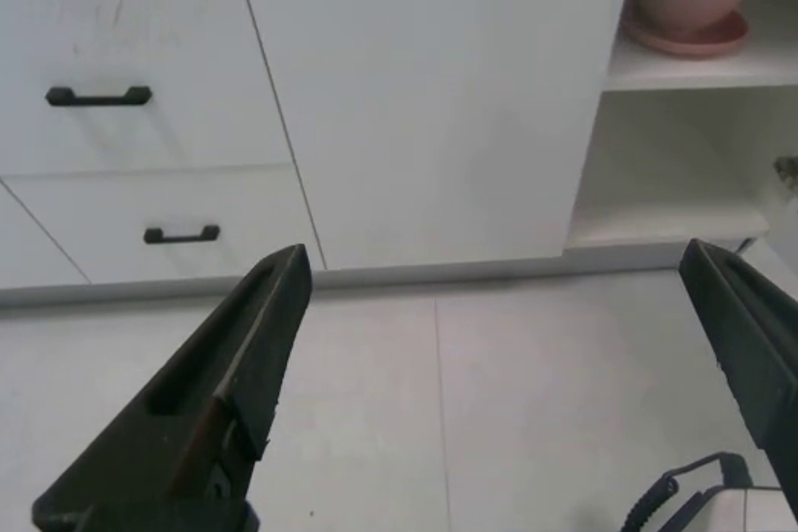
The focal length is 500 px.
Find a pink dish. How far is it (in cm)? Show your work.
Pixel: (714, 40)
Edges: (626, 31), (746, 35)
Size in the image = sqrt((746 - 626)^2 + (35 - 31)^2) = 120 px
True size ≈ 15.8 cm
Distance = focal length * true size / size in the image = 500 * 15.8 / 120 = 65.8 cm
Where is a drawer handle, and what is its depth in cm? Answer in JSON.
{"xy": [154, 238], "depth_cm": 71.3}
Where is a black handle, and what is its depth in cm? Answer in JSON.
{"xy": [62, 98], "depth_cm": 54.7}
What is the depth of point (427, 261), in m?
0.82
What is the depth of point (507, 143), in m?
0.67
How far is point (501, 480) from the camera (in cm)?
71.5
